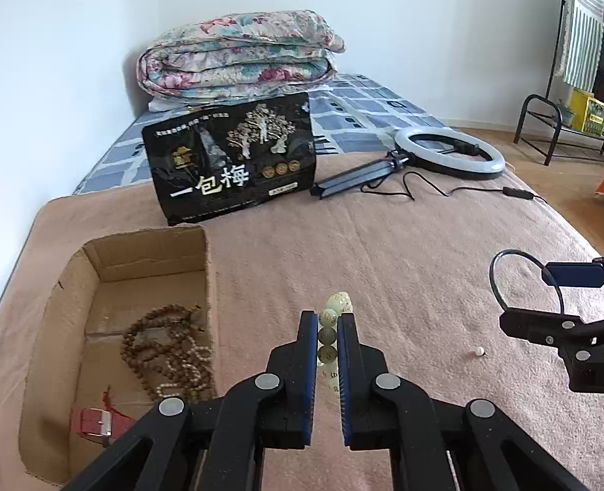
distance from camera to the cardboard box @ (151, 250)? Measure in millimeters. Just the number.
317
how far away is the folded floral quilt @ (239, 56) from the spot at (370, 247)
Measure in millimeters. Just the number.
900
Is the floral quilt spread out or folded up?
Folded up.
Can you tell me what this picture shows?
Black gripper jaws are over a bed with a pinkish-brown cover, where there's an open cardboard box with beads in it, a black packet, a ring light and a folded floral quilt.
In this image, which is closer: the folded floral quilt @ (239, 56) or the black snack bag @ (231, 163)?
black snack bag
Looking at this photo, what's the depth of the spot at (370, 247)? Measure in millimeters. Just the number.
372
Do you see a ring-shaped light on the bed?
Yes, there is one.
